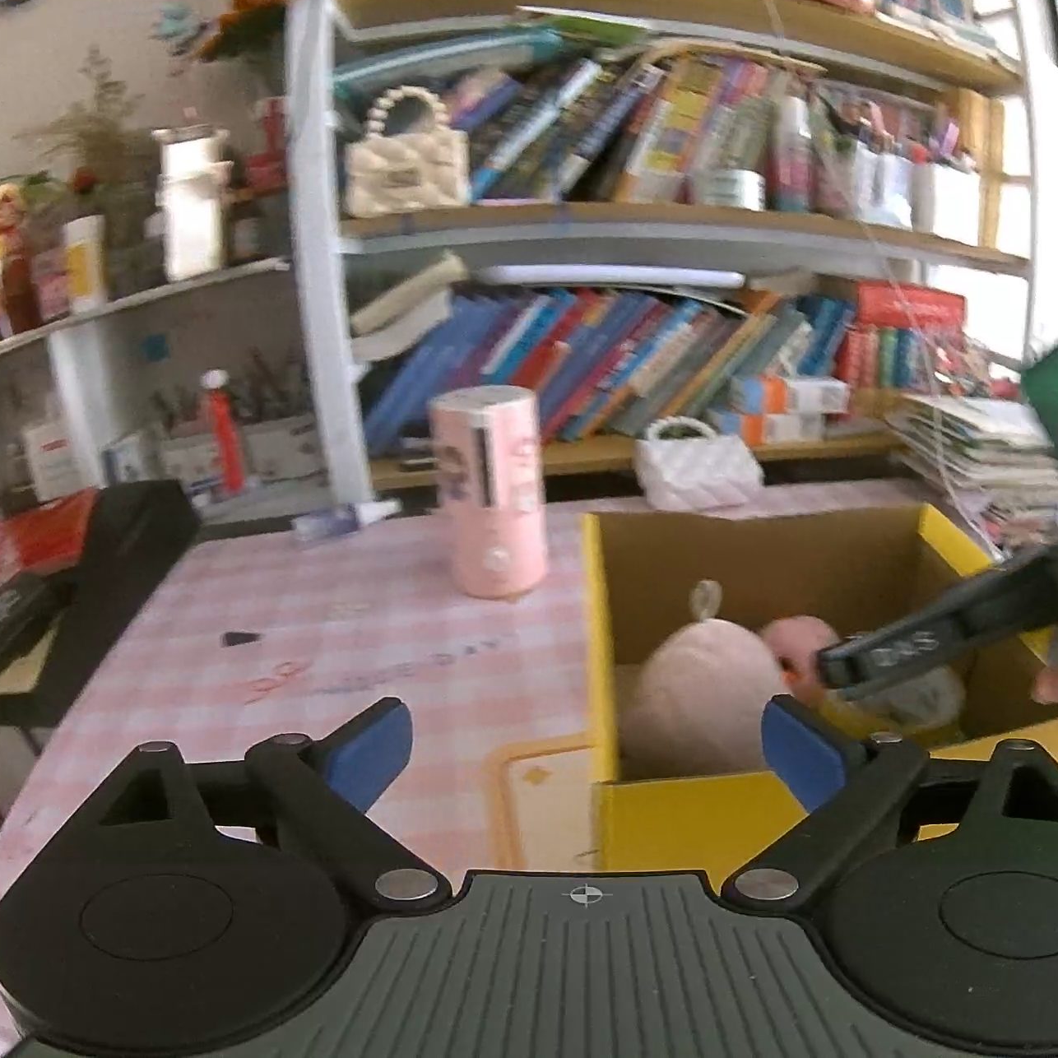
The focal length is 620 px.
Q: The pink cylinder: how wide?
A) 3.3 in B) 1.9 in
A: A
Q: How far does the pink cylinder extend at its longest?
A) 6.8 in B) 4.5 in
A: A
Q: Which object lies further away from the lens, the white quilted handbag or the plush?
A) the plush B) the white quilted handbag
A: B
